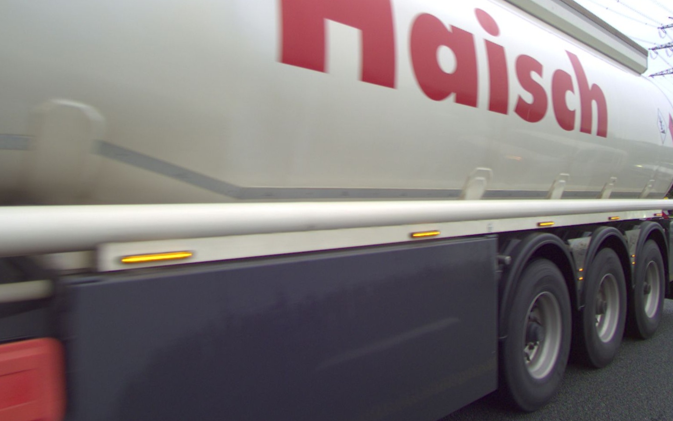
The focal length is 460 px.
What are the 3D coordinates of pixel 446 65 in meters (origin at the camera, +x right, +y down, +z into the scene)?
(0.59, -0.75, 2.49)

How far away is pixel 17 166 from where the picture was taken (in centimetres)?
145

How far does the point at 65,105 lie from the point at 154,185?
498 millimetres

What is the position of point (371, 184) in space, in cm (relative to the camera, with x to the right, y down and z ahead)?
(19, -14, 252)

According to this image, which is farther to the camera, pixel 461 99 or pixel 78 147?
pixel 461 99

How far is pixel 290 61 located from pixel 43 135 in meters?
0.85

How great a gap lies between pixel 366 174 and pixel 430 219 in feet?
1.48

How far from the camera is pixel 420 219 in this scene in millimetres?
2491

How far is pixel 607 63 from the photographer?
454 cm

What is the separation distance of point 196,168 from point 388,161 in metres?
1.11

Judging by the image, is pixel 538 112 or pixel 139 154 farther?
pixel 538 112

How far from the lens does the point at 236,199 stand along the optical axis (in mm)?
1716

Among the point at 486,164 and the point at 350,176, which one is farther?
the point at 486,164

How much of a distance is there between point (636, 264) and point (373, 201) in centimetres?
381

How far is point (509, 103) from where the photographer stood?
9.78ft

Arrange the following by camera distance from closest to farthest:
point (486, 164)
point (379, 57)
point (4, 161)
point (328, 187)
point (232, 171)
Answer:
point (4, 161), point (232, 171), point (379, 57), point (328, 187), point (486, 164)

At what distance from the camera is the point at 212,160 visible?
1.91m

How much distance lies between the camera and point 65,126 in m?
1.37

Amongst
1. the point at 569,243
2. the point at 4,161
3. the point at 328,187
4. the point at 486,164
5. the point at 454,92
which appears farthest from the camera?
the point at 569,243

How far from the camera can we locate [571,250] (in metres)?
3.76

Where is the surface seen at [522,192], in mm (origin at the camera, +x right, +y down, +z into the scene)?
(1417, -135, 3600)

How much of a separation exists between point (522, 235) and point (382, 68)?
1848mm

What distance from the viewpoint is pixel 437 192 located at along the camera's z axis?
2815 mm
